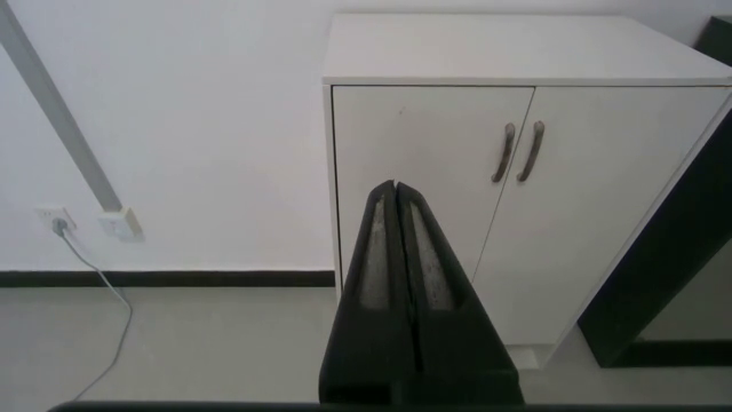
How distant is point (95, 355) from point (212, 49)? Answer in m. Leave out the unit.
0.780
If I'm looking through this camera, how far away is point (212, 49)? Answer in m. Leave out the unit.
0.618
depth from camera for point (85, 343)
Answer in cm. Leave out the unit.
91.4
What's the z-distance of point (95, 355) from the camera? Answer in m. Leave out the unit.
0.895
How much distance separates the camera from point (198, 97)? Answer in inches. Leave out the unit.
26.5
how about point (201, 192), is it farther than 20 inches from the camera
Yes
